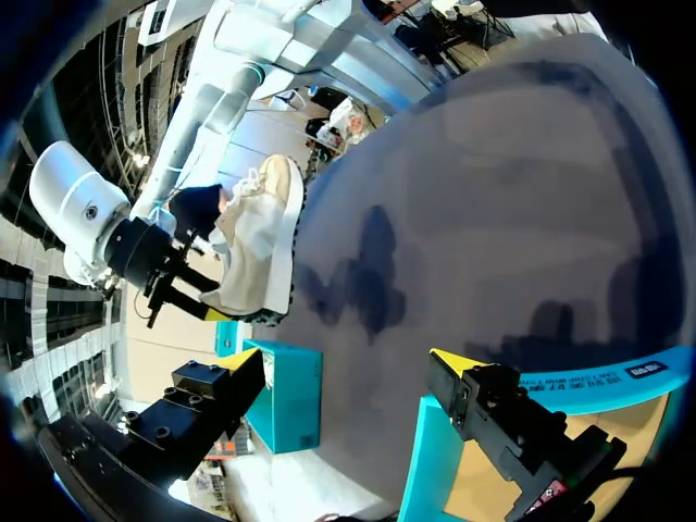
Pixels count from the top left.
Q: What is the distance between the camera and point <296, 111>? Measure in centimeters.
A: 261.5 cm
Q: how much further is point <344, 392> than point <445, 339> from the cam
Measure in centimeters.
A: 15.7 cm
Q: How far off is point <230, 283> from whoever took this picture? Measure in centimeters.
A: 25.8 cm
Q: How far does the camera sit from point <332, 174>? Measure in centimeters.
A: 77.0 cm
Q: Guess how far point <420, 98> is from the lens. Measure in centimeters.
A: 72.7 cm
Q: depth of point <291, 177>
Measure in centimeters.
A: 32.6 cm
